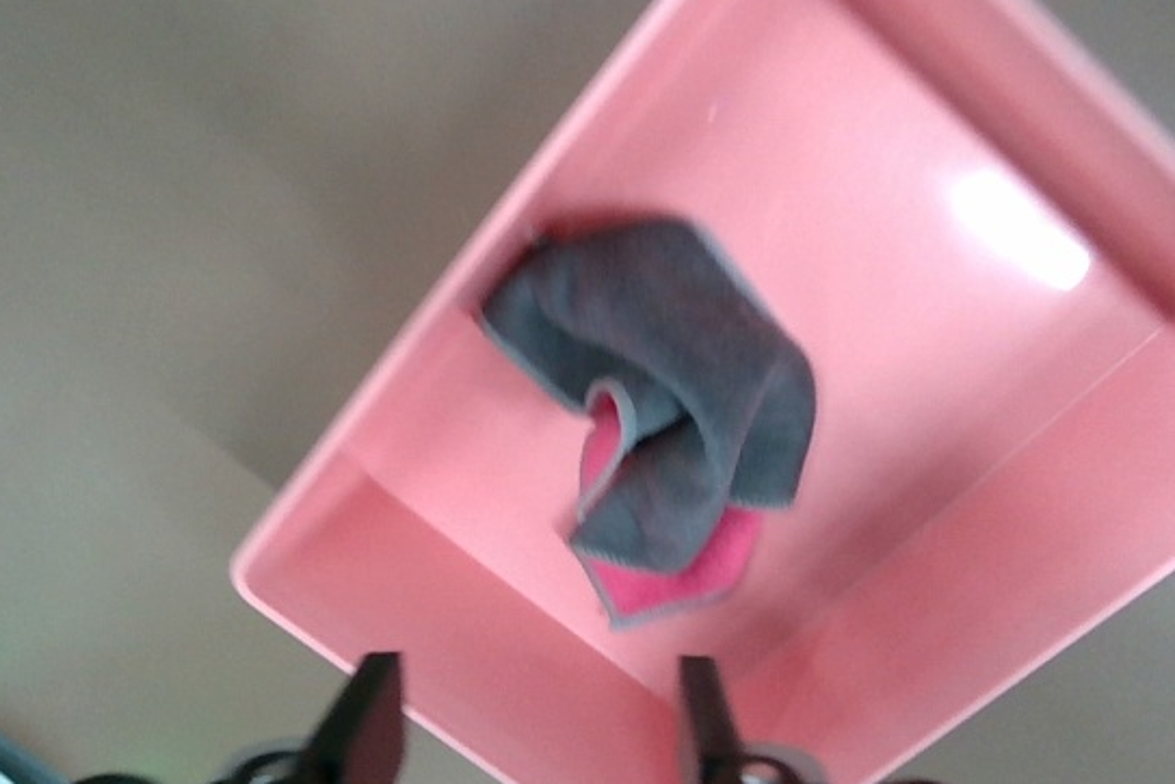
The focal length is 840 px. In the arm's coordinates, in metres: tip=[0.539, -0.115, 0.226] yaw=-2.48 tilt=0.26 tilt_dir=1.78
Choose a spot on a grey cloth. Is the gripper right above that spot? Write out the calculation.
Grey cloth: pixel (635, 315)
Going straight down, the gripper lands at: (615, 411)
Offset right in the picture ≈ 0.006 m
Offset up in the picture ≈ 0.030 m
Picture right, in the arm's axes = (cos(yaw), sin(yaw)) = (cos(-2.48), sin(-2.48)) = (-0.789, -0.614)
Picture up, in the arm's axes = (-sin(yaw), cos(yaw)) = (0.614, -0.789)
Move = offset right × picture right + offset up × picture up = 0.006 × (-0.789, -0.614) + 0.030 × (0.614, -0.789) = (0.014, -0.027) m
Target = tip + move = (0.539, -0.115) + (0.014, -0.027) = (0.553, -0.142) m
Distance to move = √(0.014² + (-0.027)²) = 0.030 m
Lined up (within 0.02 m)? 0.030 ≥ 0.02, so no
